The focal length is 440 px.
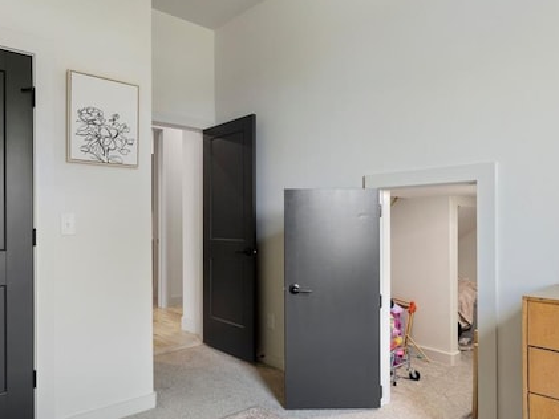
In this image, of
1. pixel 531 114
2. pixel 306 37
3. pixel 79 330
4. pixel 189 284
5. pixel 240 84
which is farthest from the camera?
pixel 189 284

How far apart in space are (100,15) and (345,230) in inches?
84.3

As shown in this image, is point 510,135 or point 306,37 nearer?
point 510,135

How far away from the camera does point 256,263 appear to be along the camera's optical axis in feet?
13.5

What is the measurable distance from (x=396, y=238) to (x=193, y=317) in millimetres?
2375

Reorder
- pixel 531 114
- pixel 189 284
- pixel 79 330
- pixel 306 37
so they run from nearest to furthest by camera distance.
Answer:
pixel 531 114 → pixel 79 330 → pixel 306 37 → pixel 189 284

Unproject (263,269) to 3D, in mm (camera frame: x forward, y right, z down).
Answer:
(4109, -148, 545)

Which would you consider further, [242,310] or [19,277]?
[242,310]

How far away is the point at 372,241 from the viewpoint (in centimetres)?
297

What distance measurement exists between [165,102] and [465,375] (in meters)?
3.47

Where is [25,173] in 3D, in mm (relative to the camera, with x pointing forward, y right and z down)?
(2527, -1452, -212)

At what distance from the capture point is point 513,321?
2.42m

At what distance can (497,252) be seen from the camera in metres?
2.46

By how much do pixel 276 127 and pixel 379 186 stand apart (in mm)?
1233

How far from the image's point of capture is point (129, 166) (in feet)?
9.66

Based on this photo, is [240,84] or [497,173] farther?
[240,84]

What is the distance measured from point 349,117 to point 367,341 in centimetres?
157

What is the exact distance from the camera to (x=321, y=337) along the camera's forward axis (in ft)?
9.87

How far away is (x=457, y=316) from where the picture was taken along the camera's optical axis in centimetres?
391

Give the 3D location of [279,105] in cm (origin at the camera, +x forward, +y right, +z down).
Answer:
(385, 0, -92)

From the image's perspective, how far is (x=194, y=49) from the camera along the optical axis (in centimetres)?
442

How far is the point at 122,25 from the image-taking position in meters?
2.92

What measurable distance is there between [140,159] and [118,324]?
3.58ft
